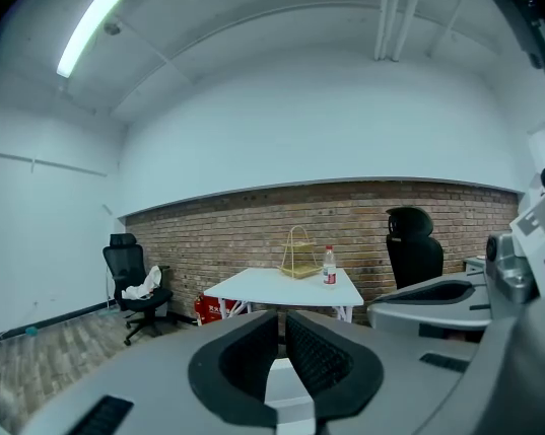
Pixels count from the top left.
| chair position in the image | column 415, row 259 |
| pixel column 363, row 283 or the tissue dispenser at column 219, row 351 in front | not in frame |
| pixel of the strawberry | not in frame |
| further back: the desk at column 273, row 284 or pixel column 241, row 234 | pixel column 241, row 234 |
